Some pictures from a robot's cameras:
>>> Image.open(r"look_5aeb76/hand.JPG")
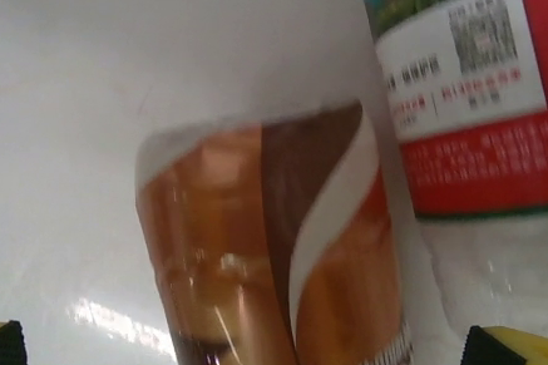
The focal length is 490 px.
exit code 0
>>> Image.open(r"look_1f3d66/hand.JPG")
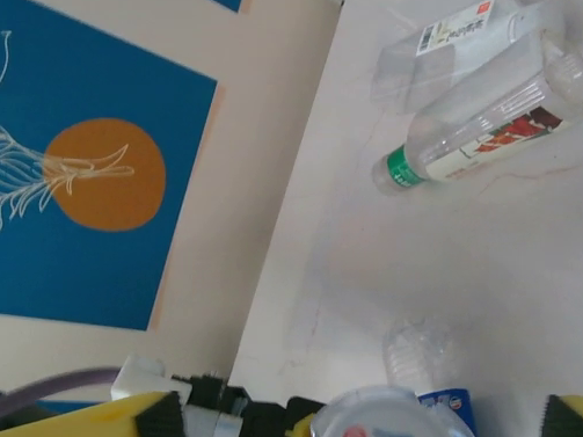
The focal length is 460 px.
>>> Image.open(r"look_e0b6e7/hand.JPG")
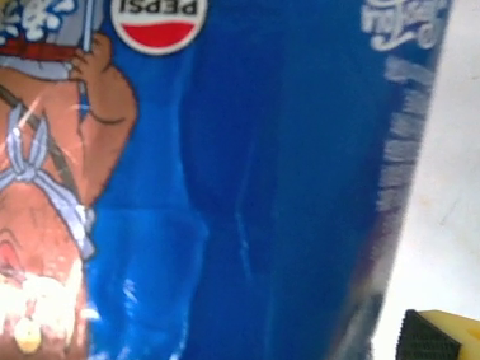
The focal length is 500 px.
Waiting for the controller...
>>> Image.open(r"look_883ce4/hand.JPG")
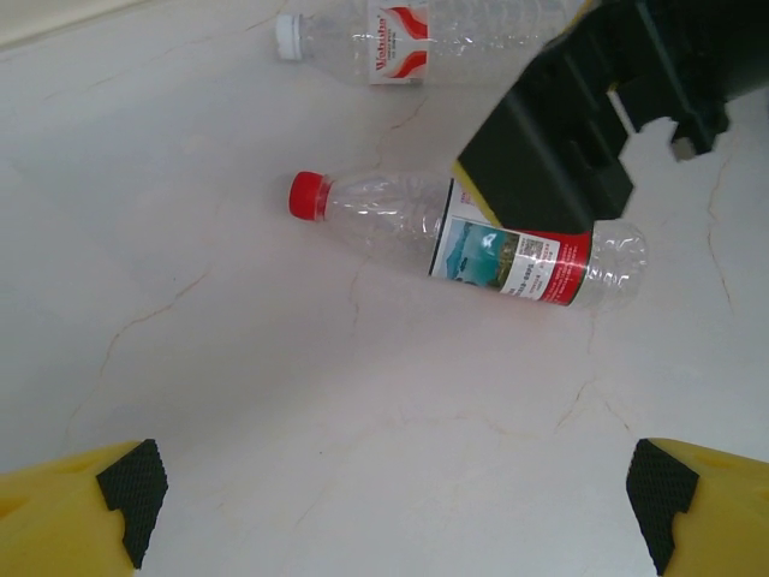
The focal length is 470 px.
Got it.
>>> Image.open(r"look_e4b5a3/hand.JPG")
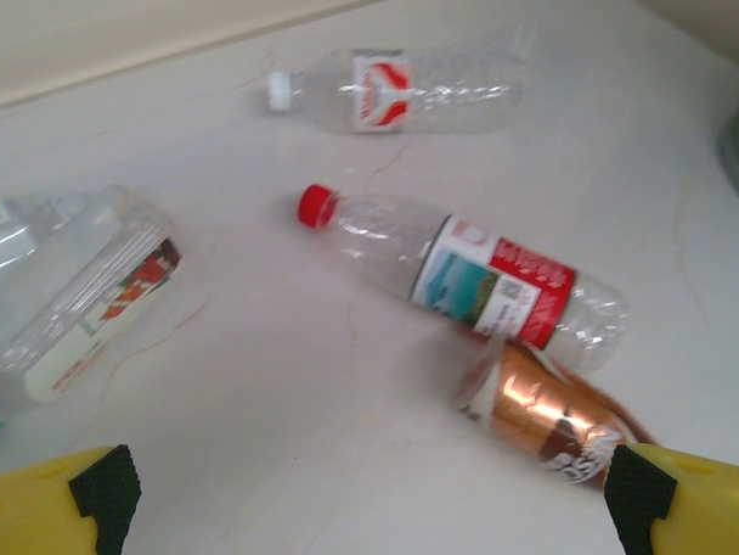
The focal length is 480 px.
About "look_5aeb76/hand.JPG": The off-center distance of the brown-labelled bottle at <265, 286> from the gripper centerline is 0.4 cm right.
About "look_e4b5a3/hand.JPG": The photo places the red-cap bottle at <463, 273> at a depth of 29.9 cm.
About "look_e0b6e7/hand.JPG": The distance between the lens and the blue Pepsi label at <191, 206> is 4.9 cm.
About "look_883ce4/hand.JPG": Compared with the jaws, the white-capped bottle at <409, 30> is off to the right.
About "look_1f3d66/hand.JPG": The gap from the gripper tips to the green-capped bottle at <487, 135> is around 27.9 cm.
